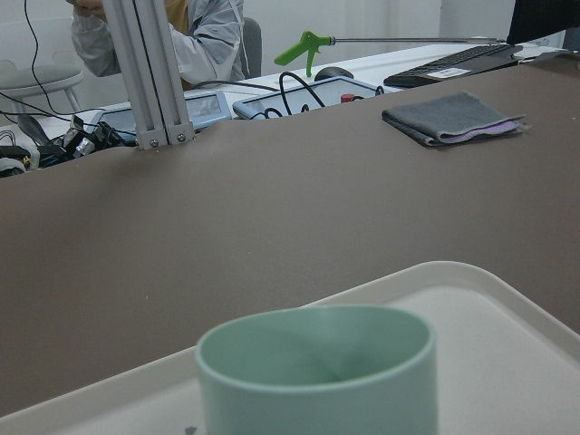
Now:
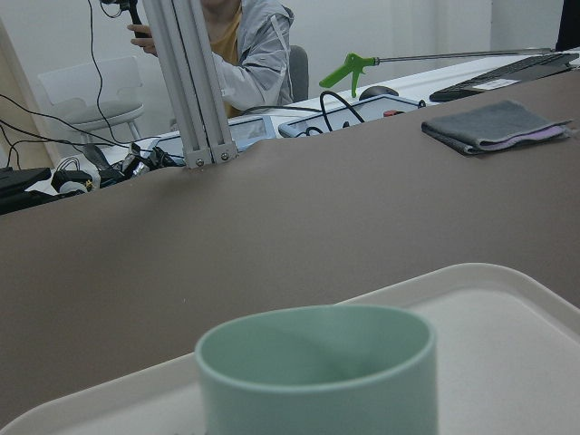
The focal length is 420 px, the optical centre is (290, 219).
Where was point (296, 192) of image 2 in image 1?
[260, 180]
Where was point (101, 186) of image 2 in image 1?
[41, 163]
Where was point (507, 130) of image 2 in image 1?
[464, 123]
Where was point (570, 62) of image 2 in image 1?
[515, 54]
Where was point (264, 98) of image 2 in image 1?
[216, 72]
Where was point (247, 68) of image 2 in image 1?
[199, 39]
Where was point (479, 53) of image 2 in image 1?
[429, 39]
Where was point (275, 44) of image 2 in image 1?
[228, 15]
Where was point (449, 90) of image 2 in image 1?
[403, 75]
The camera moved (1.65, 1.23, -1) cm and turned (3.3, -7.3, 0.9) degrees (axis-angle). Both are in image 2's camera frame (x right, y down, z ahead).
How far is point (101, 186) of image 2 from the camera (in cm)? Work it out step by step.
In image 1: (41, 163)
Lens distortion: small
Corrected for the turn = (41, 163) rotated by (-3.3, 7.3, -0.9) degrees = (109, 193)
Parallax in x = 109 − 101 = 8 px, too small to triangulate
Depth ≈ 73.3 cm
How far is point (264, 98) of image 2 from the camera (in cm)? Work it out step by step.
In image 1: (216, 72)
Lens distortion: small
Corrected for the turn = (216, 72) rotated by (-3.3, 7.3, -0.9) degrees = (269, 101)
Parallax in x = 269 − 264 = 5 px, too small to triangulate
Depth ≈ 125.7 cm
